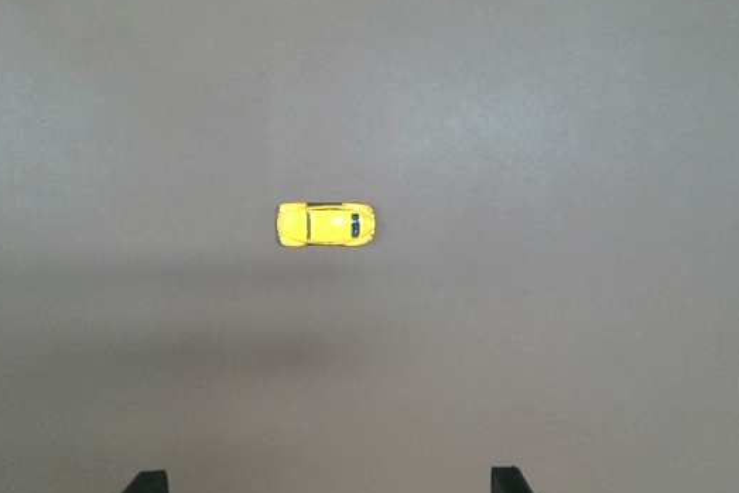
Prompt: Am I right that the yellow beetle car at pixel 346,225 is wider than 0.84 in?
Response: yes

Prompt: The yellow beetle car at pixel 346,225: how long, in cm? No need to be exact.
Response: 10 cm

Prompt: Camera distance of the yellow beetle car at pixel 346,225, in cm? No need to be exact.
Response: 57 cm

